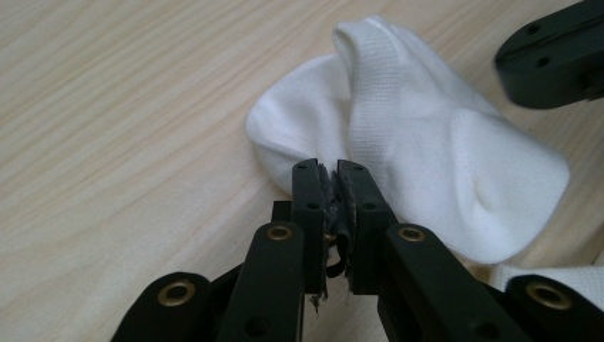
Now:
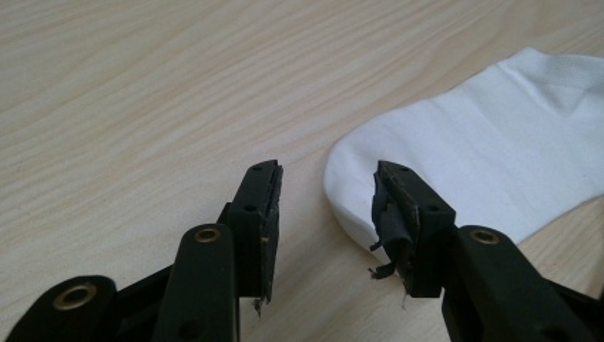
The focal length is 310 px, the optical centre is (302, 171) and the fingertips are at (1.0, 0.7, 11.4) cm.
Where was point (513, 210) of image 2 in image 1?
[408, 209]
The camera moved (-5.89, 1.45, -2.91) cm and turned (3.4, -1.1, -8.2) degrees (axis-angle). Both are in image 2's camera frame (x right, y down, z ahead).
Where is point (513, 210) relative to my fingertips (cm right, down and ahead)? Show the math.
Match in image 1: (408, 209)
Lens distortion: small
Corrected for the turn = (408, 209) rotated by (-3.4, 1.1, 8.2) degrees = (408, 244)
Parallax in x = 408 - 513 = -105 px
Pixels from centre = 408 - 302 = 106 px
Depth = (focal length * move right - pixels from centre * move ahead) / parallax = (310 * (-5.89) - 106 * (-2.91)) / (-105) = (-1825.9 - (-308.46)) / (-105) = -1517.44 / (-105) = 14.5 cm
Right of the camera = (x - centre x) * depth / focal length = (513 - 302) * 14.5 / 310 = 9.9 cm
Down from the camera = (y - centre y) * depth / focal length = (210 - 171) * 14.5 / 310 = 1.8 cm
Offset = (right, down, depth) - fingertips = (9.9, 1.8, 14.5) - (1.0, 0.7, 11.4) = (8.9, 1.1, 3.1) cm
Between the fingers? no
